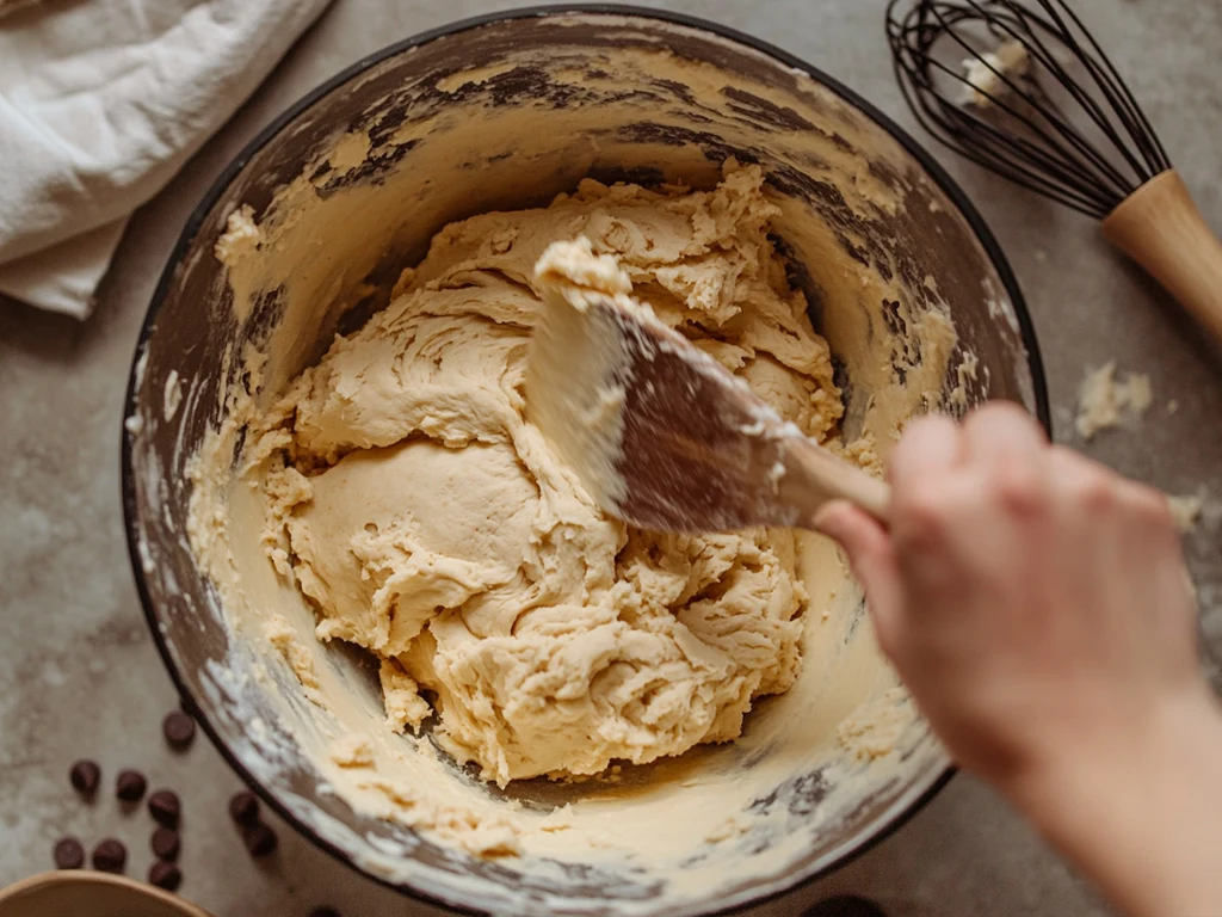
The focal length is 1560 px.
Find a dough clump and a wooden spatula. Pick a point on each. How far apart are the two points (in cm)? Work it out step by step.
Dough clump: pixel (519, 523), depth: about 48.0 cm
Wooden spatula: pixel (668, 419), depth: about 44.6 cm
Difference across the image: about 5.4 cm
Depth difference = 48.0 - 44.6 = 3.4 cm
Total distance = sqrt(difference across the image^2 + depth difference^2) = sqrt(5.4^2 + 3.4^2) = 6.4 cm
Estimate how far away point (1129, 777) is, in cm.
32.6
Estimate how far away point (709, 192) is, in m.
0.504
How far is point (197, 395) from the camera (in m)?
0.461
